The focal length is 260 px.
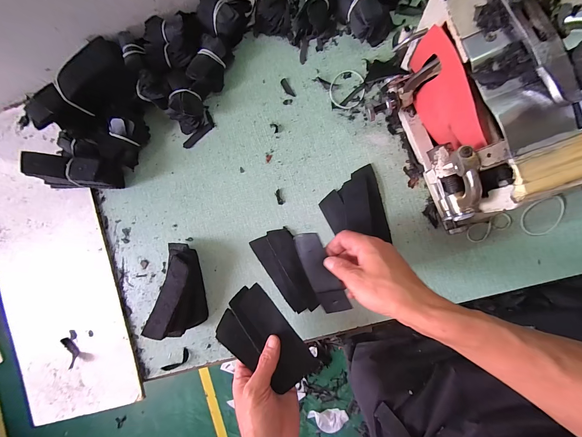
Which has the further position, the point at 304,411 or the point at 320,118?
the point at 304,411

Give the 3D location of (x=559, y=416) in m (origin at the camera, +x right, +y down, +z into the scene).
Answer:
(0.218, 0.161, 0.208)

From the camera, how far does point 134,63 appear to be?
397 mm

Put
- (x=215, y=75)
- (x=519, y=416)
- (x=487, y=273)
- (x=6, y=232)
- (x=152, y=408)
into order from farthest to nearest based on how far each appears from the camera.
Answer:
(x=152, y=408) > (x=6, y=232) > (x=215, y=75) > (x=487, y=273) > (x=519, y=416)

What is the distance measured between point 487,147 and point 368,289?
176 mm

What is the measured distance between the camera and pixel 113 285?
0.433 meters

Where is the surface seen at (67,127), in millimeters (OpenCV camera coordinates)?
(-334, -137, 381)

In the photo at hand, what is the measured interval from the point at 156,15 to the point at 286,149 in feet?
0.925

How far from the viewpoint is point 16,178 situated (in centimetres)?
45.9

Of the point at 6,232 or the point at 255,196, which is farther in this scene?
the point at 6,232

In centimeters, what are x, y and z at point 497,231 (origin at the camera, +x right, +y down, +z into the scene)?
(28.3, 1.8, 34.8)

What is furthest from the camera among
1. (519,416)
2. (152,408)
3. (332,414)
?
(152,408)

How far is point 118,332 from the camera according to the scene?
425mm

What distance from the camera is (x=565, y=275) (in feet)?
1.099

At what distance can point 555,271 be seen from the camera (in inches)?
13.22

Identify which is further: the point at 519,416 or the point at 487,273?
the point at 487,273

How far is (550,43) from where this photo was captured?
0.674ft

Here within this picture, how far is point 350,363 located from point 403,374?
82 mm

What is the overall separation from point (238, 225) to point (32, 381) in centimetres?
45.8

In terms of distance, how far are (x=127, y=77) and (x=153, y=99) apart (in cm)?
5.5

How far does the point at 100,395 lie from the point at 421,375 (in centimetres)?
50.5

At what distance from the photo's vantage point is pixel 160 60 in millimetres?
388

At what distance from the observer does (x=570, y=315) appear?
0.331 meters
